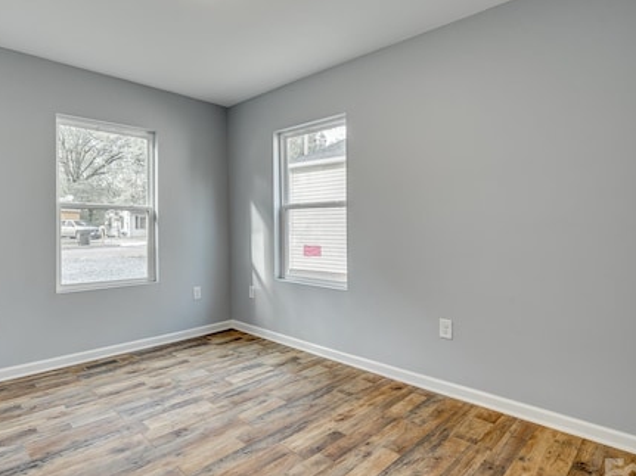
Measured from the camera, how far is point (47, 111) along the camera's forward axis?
3.06m

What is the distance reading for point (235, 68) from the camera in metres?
3.37

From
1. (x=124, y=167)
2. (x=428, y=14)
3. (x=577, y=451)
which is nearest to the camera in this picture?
(x=577, y=451)

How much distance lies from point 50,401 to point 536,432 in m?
2.95

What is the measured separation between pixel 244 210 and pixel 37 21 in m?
2.36

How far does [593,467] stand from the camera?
204cm

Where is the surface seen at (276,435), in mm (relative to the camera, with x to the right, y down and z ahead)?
(-239, 1087, 2253)

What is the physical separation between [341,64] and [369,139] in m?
0.72

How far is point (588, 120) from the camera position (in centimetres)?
227

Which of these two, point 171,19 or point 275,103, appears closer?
point 171,19

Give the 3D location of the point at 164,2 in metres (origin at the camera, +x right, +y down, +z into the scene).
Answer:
(-0.93, -1.42, 2.35)

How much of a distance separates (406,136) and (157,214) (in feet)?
7.85

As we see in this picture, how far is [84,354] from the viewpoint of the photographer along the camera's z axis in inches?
129

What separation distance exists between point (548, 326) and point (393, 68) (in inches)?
78.9

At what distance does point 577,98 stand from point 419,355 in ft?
6.06

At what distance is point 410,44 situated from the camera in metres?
2.95

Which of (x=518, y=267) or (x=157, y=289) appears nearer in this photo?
(x=518, y=267)

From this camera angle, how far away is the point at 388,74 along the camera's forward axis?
308cm

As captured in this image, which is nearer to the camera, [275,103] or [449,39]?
[449,39]

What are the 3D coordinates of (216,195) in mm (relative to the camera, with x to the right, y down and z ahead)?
(-1122, -468, 4329)

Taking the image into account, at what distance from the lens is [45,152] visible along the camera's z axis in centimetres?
305

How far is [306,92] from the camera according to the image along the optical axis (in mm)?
3658

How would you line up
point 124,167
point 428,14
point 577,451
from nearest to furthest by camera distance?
point 577,451, point 428,14, point 124,167
